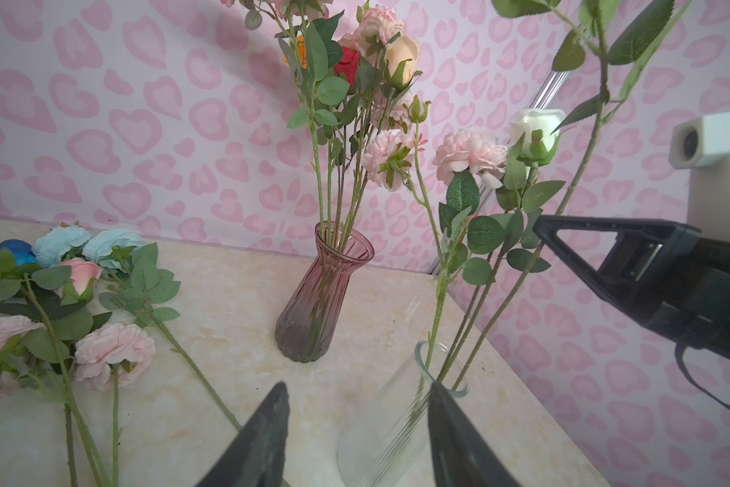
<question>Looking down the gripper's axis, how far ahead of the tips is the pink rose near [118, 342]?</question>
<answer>About 0.187m</answer>
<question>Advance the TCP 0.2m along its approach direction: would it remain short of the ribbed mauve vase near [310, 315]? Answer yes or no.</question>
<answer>Yes</answer>
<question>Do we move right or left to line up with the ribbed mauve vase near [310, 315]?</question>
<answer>Left</answer>
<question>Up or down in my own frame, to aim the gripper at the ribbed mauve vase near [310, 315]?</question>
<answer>Down</answer>
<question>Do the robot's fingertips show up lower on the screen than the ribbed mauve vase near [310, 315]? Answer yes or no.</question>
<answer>Yes</answer>
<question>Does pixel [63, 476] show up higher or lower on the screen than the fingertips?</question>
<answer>Lower</answer>
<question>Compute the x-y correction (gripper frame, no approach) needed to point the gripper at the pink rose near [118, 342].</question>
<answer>Left by 0.281m, down by 0.162m</answer>
